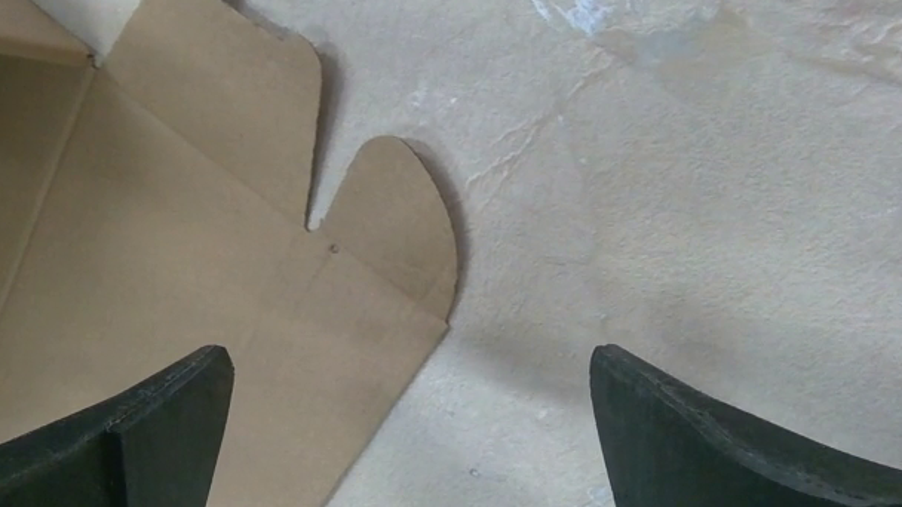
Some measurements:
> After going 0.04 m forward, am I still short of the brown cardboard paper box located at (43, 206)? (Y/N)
Y
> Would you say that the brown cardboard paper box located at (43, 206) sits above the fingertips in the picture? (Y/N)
Y
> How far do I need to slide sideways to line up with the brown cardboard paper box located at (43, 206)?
Left 0.129 m
